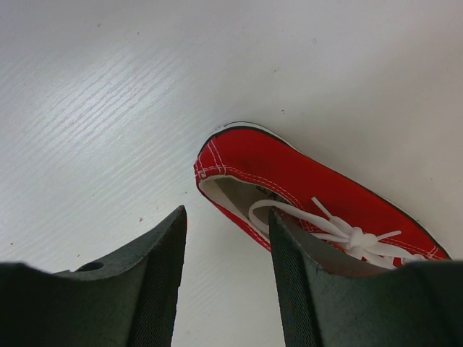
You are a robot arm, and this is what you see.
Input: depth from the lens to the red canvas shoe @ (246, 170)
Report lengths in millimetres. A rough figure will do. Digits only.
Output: 155
